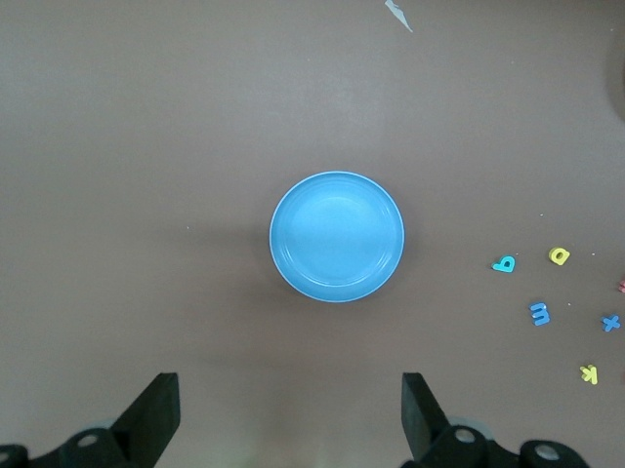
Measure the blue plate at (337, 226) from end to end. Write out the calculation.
Actual size ≈ 19.6 cm
Edge pixels: (270, 236), (403, 236)
Size in pixels = 403 - 270 = 133 px
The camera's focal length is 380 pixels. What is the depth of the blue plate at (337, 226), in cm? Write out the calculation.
Distance from the camera = focal length * actual size / size in pixels = 380 * 19.6 / 133 = 56.0 cm
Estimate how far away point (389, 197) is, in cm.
54.0
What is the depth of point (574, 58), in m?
0.527
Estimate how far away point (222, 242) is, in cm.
57.7
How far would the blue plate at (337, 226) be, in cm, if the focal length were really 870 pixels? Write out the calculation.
Distance from the camera = focal length * actual size / size in pixels = 870 * 19.6 / 133 = 128.2 cm
